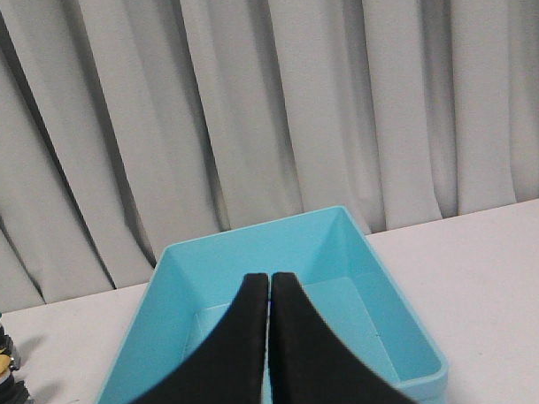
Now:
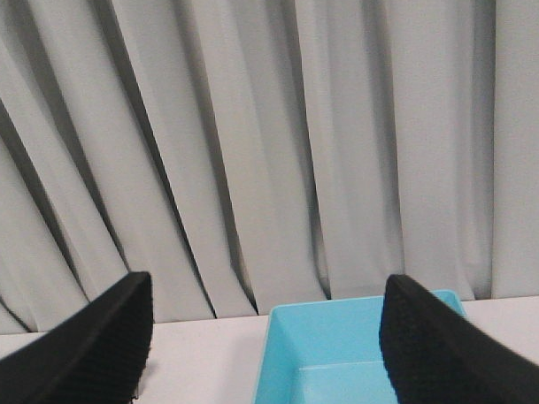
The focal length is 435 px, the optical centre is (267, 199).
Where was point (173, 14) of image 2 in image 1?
out of view
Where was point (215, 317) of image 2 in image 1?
[114, 288]
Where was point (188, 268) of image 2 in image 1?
[77, 232]
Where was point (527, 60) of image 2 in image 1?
out of view
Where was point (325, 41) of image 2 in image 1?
out of view
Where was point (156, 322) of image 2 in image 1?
[47, 302]
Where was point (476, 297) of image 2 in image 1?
[372, 231]
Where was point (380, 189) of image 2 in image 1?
[270, 125]
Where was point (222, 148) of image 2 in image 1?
[103, 85]
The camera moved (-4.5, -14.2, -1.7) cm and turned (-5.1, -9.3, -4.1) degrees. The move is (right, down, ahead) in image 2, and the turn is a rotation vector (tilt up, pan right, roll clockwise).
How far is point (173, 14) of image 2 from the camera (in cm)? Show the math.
Same point in image 1: out of view, so can't triangulate
Depth by eye ≈ 55.6 cm
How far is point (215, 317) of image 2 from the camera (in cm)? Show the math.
Same point in image 1: (114, 288)
Lens distortion: small
Without the rotation = (114, 288) rotated by (5.1, 9.3, 4.1) degrees = (187, 237)
Disparity in y = 237 − 317 = -80 px
Pixels from centre = 237 − 199 = 38 px
Depth = (focal length × move down − pixels from centre × move ahead) / disparity = (435 × (-14.2) − 38 × (-1.7)) / (-80) = (-6177 − (-64.6)) / (-80) = -6112.4 / (-80) = 76.4 cm
